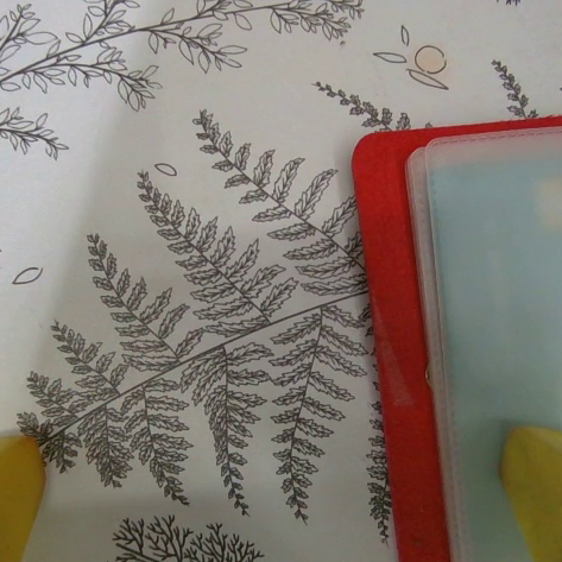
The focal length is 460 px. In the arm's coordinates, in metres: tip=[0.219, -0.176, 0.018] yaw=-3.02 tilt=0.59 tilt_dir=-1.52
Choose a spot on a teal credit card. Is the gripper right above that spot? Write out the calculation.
Teal credit card: at (532, 226)
Going straight down, the gripper lands at: (270, 448)
Error right in the image ≈ 0.055 m
Error up in the image ≈ 0.046 m
Image right, in the arm's axes = (cos(yaw), sin(yaw)) = (cos(-3.02), sin(-3.02)) = (-0.993, -0.121)
Image up, in the arm's axes = (-sin(yaw), cos(yaw)) = (0.121, -0.993)
Move = error right · image right + error up · image up = 0.055 · (-0.993, -0.121) + 0.046 · (0.121, -0.993) = (-0.049, -0.052) m
Target = tip + move = (0.219, -0.176) + (-0.049, -0.052) = (0.170, -0.228) m
Distance to move = √((-0.049)² + (-0.052)²) = 0.071 m
Lined up (within 0.02 m)? 0.071 ≥ 0.02, so no
